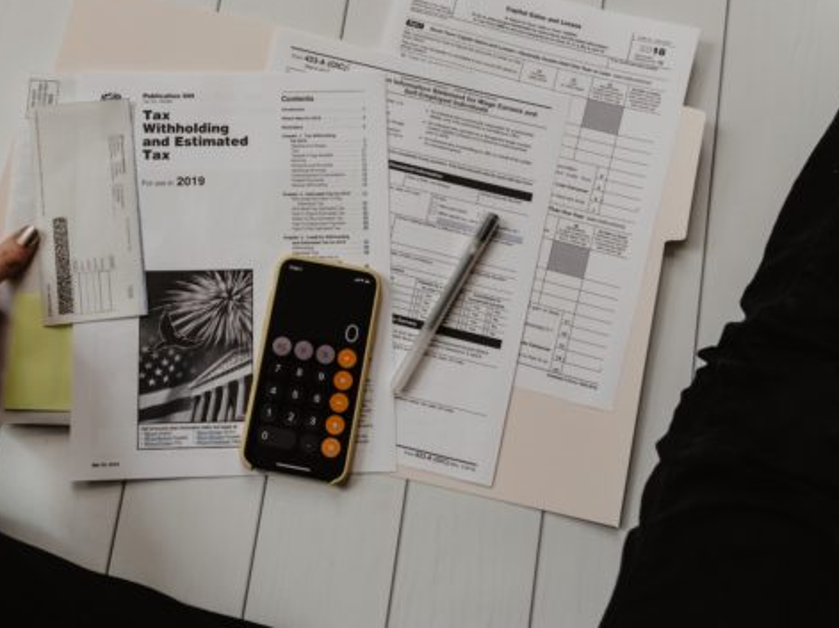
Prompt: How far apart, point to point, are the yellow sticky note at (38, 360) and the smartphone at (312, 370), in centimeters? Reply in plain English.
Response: Between the yellow sticky note at (38, 360) and the smartphone at (312, 370), the distance is 18.1 cm.

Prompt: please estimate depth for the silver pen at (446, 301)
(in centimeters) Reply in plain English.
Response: Relative to the camera, the silver pen at (446, 301) sits at a depth of 90.2 cm.

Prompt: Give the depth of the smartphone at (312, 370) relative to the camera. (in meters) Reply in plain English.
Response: The z-distance from the camera to the smartphone at (312, 370) is 0.897 m.

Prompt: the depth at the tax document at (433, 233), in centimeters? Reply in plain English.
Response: The distance from the camera to the tax document at (433, 233) is 91.6 cm.

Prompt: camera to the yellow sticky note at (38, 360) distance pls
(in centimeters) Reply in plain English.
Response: From the viewpoint of this photo, the yellow sticky note at (38, 360) is 89.5 cm away.

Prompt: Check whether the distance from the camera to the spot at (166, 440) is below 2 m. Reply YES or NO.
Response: YES

